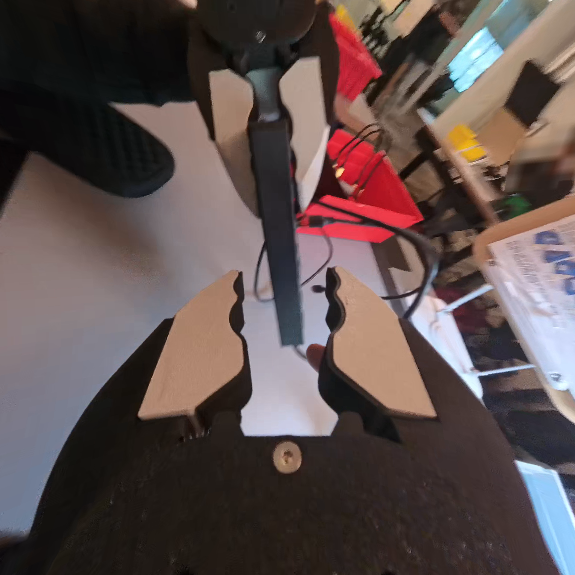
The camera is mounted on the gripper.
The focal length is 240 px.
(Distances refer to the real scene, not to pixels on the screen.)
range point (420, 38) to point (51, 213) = 147.1 inches.
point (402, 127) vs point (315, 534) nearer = Point (315, 534).
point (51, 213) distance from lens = 9.9 inches.
